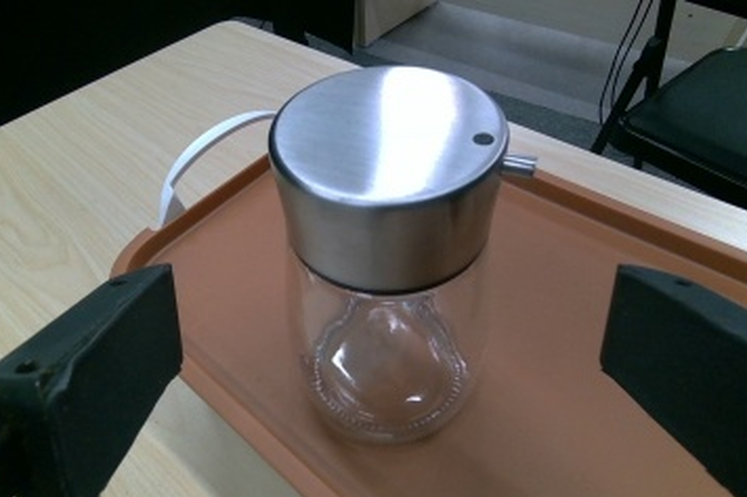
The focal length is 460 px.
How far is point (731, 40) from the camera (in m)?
1.151
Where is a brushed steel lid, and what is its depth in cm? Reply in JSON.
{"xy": [389, 137], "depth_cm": 9.5}
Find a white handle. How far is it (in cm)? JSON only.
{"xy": [168, 204], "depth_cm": 21.4}
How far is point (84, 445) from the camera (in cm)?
6.2
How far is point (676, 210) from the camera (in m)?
0.337
